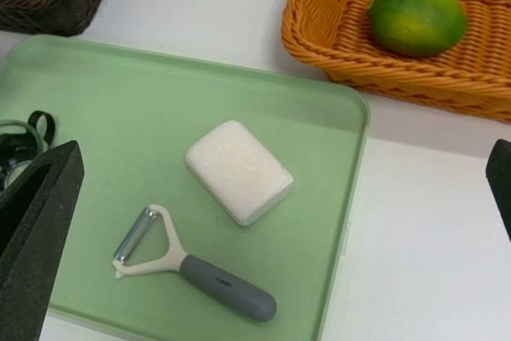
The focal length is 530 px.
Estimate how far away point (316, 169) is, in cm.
47.5
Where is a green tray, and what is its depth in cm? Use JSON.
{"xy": [136, 102], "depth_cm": 53.0}
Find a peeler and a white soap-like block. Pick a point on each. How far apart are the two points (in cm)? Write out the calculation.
Peeler: at (227, 287), depth ~ 41.9 cm
White soap-like block: at (234, 166), depth ~ 45.8 cm
Difference in the image plane ~ 9.6 cm
Depth difference = 45.8 - 41.9 = 3.9 cm
Total distance = sqrt(difference in the image plane**2 + depth difference**2) = sqrt(9.6**2 + 3.9**2) = 10.4 cm
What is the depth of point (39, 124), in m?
0.53
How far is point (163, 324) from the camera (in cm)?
43.3
